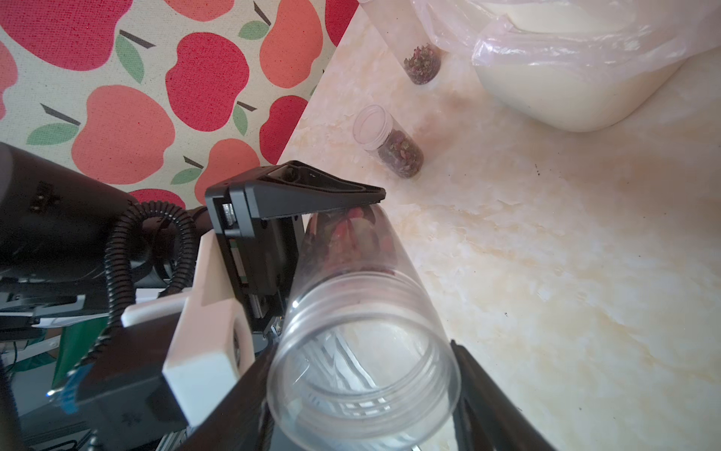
| estimated depth of the surface at (x=260, y=132) (cm) | 64.7 |
| deeper of the surface at (x=551, y=389) and the surface at (x=264, y=404) | surface at (x=551, y=389) |
| more remote of the surface at (x=596, y=255) and the surface at (x=149, y=272) | surface at (x=596, y=255) |
| distance from camera to the surface at (x=88, y=289) (cm) | 14.3 |
| camera range to the surface at (x=585, y=99) (cm) | 22.9 |
| distance the surface at (x=264, y=404) to the surface at (x=551, y=389) (cm) | 30.7 |
